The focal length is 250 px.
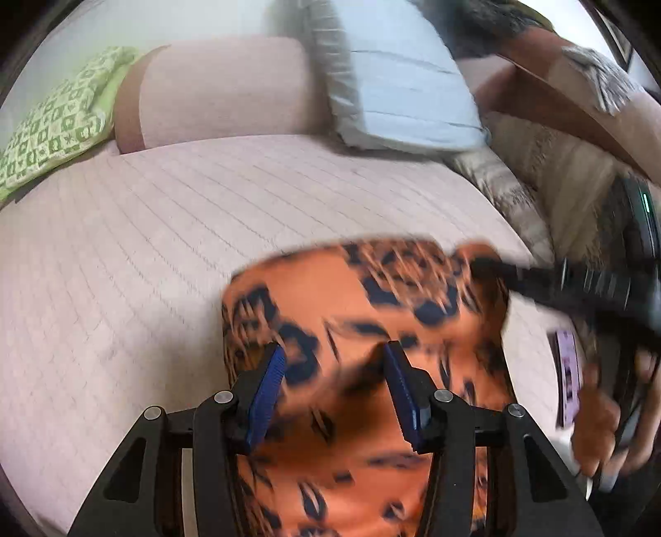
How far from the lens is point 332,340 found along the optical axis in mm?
116

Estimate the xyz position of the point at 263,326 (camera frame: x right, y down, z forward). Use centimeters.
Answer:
(-3.2, 2.3, 11.9)

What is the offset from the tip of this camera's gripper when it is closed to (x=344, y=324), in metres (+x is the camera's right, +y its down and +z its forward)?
(0.007, -0.013, -0.011)

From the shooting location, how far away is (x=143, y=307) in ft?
0.753

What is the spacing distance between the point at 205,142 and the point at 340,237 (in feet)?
1.130

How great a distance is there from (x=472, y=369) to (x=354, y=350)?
0.085 m

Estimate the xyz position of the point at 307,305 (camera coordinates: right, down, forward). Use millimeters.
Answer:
(-11, 13, 122)

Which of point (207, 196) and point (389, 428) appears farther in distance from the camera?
point (207, 196)

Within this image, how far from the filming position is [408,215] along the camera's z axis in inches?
15.24

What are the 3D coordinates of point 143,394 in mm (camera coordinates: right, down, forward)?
(-183, 113, 180)

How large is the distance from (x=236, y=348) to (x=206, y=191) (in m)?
0.323

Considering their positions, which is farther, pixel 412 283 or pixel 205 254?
pixel 205 254

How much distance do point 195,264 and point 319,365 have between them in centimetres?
23.4

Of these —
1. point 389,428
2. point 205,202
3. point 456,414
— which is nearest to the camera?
point 456,414

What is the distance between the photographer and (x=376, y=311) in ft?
0.416

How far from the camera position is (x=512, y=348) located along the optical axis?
273 millimetres

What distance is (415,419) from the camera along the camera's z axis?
69 millimetres

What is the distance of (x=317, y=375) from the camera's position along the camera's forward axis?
4.36 inches

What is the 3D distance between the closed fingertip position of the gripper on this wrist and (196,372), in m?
0.159

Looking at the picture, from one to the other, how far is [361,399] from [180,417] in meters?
0.079

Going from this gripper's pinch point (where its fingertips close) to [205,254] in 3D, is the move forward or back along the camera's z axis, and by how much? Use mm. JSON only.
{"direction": "forward", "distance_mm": 157}

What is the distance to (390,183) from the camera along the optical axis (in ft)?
1.410

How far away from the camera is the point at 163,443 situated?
0.164ft

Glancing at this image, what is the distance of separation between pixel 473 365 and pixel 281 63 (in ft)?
1.844

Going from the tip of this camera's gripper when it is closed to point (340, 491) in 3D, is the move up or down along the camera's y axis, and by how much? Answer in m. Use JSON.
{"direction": "down", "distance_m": 0.069}

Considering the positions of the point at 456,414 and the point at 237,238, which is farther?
the point at 237,238

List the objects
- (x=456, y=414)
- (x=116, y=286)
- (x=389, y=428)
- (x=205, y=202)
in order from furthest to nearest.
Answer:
1. (x=205, y=202)
2. (x=116, y=286)
3. (x=389, y=428)
4. (x=456, y=414)
